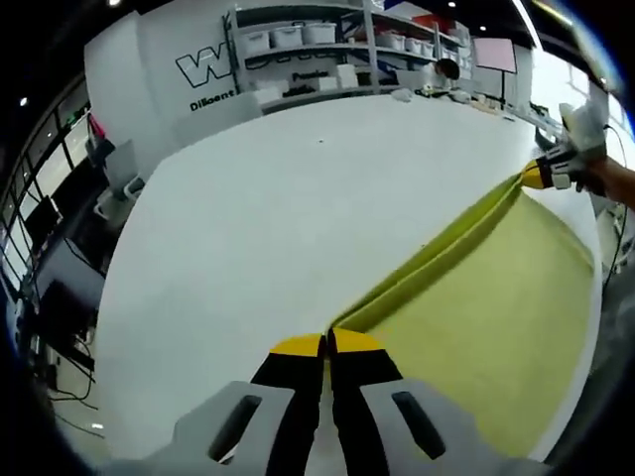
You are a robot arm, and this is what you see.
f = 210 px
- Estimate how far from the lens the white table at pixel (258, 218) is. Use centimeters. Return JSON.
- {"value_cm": 24.9}
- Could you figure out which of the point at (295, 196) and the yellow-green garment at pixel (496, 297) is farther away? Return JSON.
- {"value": "point at (295, 196)"}
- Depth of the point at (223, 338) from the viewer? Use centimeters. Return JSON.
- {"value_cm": 14.3}
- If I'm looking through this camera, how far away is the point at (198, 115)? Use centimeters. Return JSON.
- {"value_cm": 74.2}
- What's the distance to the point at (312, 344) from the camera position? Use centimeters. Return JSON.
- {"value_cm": 9.4}
